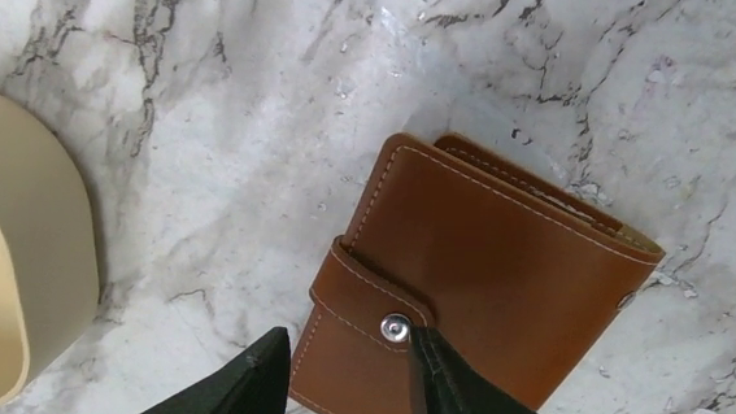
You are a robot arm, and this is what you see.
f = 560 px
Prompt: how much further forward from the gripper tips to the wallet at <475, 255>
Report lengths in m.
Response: 0.020 meters

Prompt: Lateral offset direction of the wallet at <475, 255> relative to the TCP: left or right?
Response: right

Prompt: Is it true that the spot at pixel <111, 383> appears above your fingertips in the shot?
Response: no

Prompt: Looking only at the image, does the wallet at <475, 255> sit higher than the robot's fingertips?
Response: yes

